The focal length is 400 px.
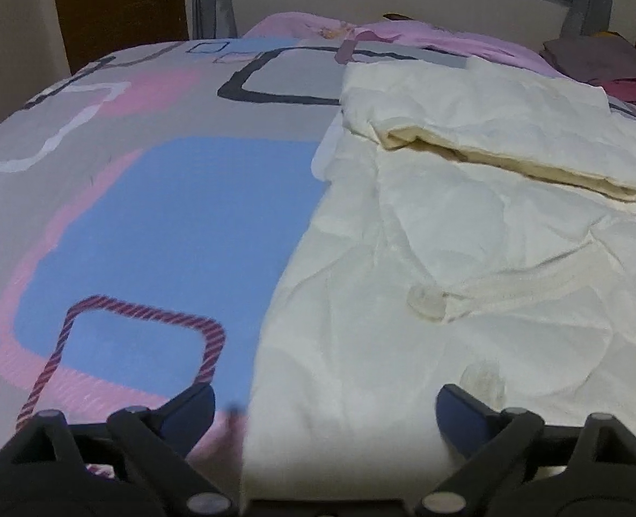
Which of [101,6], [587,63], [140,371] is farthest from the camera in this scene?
[101,6]

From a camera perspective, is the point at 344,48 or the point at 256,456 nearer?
the point at 256,456

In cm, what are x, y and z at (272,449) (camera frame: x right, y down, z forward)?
(-1.8, 7.3, 14.0)

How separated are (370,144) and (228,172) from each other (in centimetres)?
11.6

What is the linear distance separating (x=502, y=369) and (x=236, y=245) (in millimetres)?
173

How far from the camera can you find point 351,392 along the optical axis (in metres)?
0.155

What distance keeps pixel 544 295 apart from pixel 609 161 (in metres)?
0.196

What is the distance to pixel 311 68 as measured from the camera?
0.515m

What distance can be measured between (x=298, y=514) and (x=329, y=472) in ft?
0.283

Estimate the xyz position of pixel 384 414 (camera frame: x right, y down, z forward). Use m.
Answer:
(0.026, 0.061, 0.148)

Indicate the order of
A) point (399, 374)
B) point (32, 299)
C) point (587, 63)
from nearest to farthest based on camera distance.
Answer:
point (399, 374), point (32, 299), point (587, 63)

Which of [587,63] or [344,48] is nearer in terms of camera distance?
[344,48]

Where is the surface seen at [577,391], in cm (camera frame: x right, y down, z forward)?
(12.0, 5.9, 14.8)

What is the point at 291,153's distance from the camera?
338 millimetres

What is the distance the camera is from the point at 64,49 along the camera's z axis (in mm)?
1785

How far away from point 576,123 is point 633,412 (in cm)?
29.8

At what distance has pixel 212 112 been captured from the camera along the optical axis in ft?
1.343

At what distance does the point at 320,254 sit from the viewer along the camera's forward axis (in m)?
0.215

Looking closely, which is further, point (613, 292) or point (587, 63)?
point (587, 63)

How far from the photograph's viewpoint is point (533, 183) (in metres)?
0.276

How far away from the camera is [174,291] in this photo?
0.737 feet

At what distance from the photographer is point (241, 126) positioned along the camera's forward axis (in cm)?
38.0

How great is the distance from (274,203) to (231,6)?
184.7 cm
